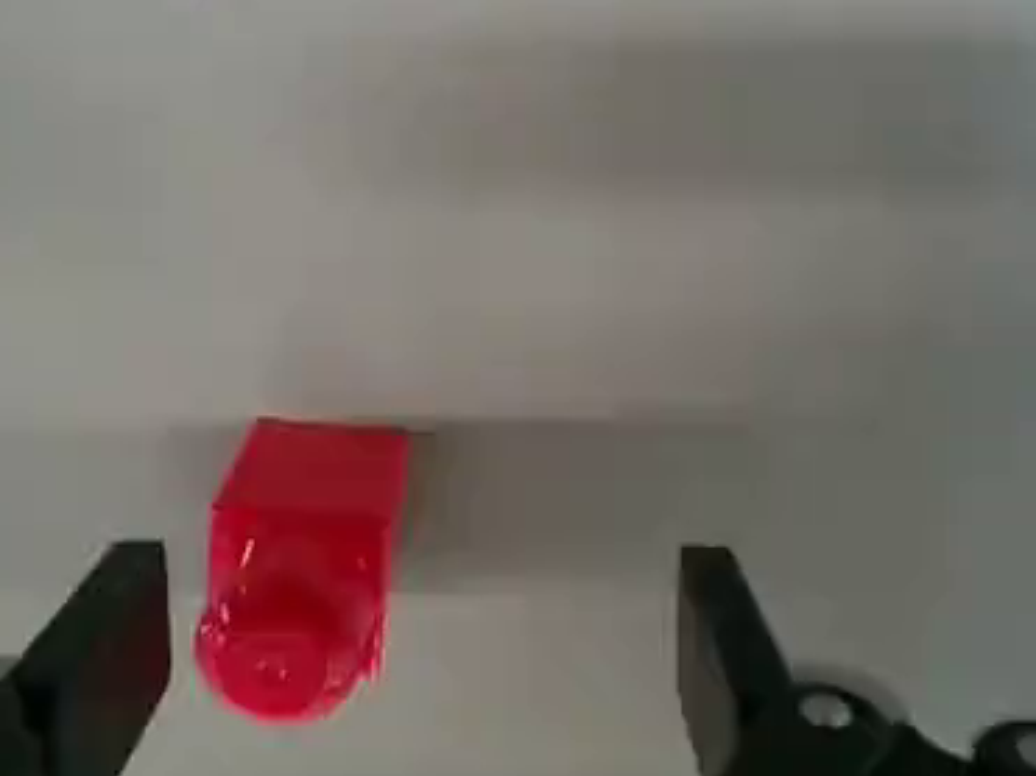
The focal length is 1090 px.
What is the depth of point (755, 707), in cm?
10.4
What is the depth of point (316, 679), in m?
0.165
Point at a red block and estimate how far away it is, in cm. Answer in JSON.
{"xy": [302, 604], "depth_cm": 16.8}
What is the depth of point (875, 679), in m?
0.227
